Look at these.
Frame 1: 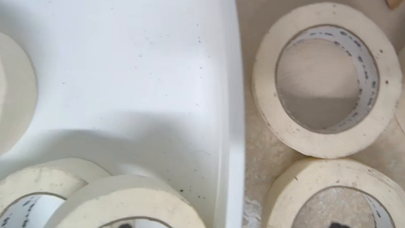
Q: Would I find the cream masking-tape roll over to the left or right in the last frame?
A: Right
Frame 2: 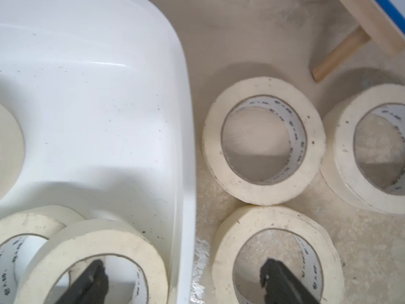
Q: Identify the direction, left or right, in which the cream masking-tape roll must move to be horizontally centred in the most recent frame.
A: Left
